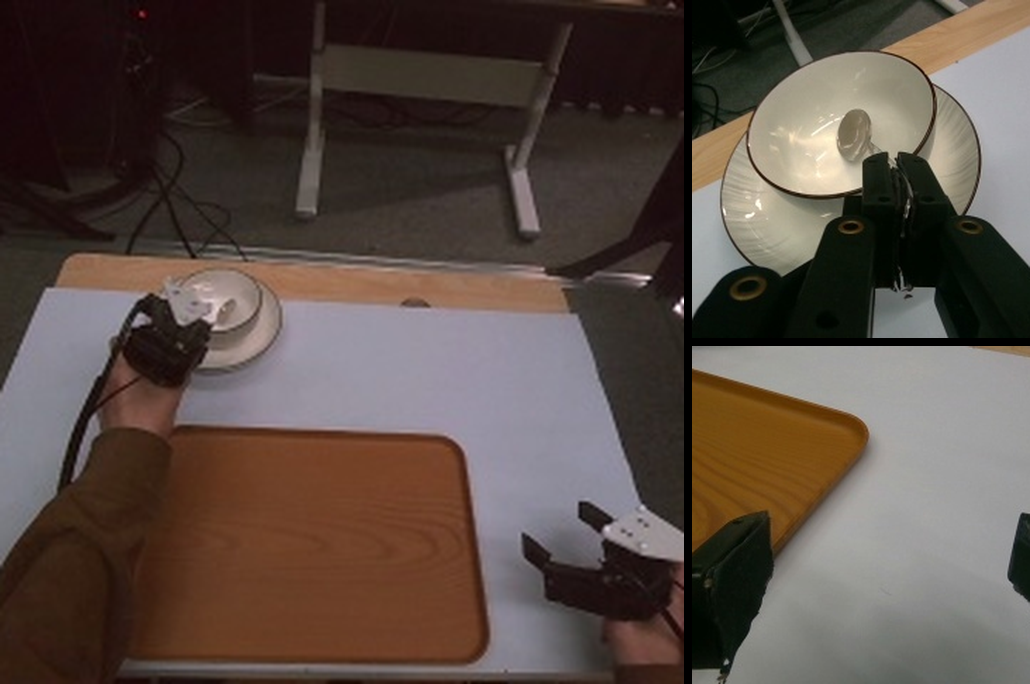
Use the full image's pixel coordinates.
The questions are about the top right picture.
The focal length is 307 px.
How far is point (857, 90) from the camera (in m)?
0.217
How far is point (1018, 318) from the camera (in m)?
0.048
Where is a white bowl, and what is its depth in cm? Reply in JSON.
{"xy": [798, 141], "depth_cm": 21.5}
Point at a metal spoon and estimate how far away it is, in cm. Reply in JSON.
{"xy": [854, 131], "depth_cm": 21.7}
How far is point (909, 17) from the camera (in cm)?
148.6
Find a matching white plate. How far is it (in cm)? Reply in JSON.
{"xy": [770, 225], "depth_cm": 21.3}
